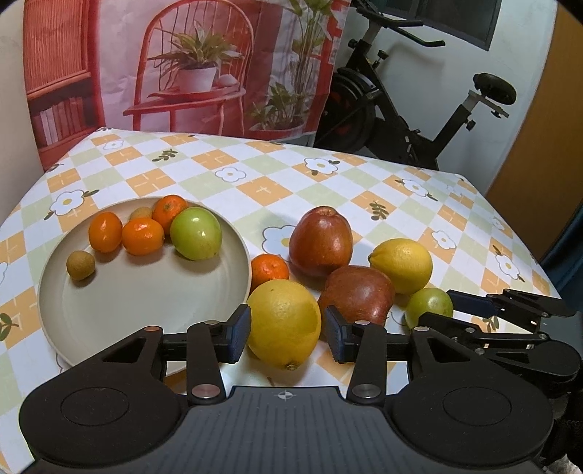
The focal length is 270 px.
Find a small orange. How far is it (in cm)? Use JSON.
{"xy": [270, 270], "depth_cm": 22.5}
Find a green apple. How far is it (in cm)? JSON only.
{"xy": [196, 233], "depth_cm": 22.3}
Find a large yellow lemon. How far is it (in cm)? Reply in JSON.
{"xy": [284, 323], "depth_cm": 16.5}
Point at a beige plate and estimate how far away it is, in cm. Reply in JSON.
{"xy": [139, 310], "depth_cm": 19.7}
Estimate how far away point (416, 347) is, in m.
0.080
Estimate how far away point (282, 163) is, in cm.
42.3
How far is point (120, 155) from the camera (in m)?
0.371
